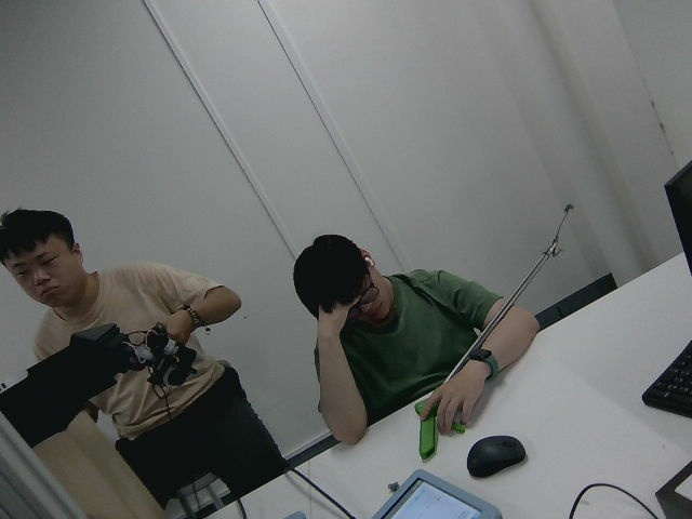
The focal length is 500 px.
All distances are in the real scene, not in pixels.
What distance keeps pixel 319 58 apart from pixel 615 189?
138.8cm

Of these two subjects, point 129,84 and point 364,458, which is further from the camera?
point 129,84

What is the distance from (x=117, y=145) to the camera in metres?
2.179

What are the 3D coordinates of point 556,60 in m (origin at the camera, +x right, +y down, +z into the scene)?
(0.827, -0.784, 1.977)

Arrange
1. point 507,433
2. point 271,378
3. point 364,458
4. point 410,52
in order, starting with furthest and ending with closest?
point 271,378, point 410,52, point 364,458, point 507,433

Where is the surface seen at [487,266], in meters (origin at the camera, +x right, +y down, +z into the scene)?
(0.687, 0.043, 2.460)

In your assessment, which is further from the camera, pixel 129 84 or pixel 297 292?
pixel 129 84

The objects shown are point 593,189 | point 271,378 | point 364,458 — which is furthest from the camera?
point 271,378

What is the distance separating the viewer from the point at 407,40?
2.231 m

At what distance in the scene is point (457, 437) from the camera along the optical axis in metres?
1.017

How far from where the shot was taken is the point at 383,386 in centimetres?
126.2

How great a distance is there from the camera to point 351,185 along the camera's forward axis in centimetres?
231.3

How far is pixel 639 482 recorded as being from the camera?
0.726 m

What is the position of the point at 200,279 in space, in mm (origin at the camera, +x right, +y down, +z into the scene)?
(-460, 68, 1566)

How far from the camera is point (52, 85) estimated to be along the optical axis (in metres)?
2.113

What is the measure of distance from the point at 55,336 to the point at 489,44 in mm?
2084

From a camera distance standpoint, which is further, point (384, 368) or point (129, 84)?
point (129, 84)

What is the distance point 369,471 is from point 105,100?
6.261 feet

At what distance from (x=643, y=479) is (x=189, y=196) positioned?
1995mm

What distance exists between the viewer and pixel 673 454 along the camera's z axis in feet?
2.421

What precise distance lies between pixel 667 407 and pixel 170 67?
214.4 cm

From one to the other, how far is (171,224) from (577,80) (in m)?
1.816

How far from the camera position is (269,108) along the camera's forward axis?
2224 millimetres
